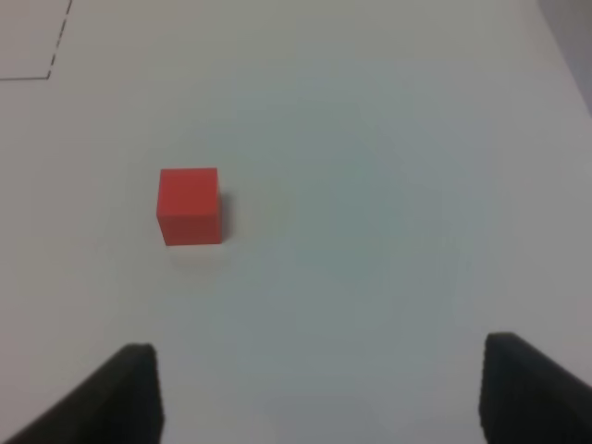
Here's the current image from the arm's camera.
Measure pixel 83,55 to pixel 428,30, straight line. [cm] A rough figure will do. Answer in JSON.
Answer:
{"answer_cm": 34}
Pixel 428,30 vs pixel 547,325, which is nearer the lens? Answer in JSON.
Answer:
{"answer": "pixel 547,325"}
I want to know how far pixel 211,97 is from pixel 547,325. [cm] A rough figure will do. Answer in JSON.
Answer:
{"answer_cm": 33}
